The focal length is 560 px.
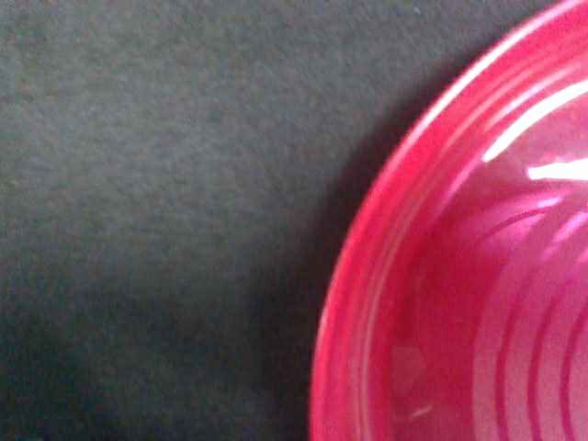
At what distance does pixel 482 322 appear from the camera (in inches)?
4.98

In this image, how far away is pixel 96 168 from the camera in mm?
129

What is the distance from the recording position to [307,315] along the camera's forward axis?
0.420 ft

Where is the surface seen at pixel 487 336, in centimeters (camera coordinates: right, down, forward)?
(4.3, 2.6, 12.6)

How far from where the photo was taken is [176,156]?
0.129 m

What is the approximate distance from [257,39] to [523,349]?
92mm

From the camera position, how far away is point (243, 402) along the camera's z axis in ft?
0.420

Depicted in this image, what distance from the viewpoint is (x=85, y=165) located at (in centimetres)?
12.9

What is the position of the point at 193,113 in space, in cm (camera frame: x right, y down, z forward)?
(-2.3, -2.5, 12.9)

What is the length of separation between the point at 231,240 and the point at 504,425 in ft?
0.244

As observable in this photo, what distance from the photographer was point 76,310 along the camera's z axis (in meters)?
0.129

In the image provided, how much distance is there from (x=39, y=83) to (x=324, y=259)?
0.253 feet

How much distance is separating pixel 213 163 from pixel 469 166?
2.26 inches

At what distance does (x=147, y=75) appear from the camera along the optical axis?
12.9 centimetres

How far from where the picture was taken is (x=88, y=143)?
5.09 inches

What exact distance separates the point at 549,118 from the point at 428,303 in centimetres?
4.9

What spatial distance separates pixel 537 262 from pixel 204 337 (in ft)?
0.253

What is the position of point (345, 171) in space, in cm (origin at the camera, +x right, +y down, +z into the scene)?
(1.2, -1.2, 12.8)
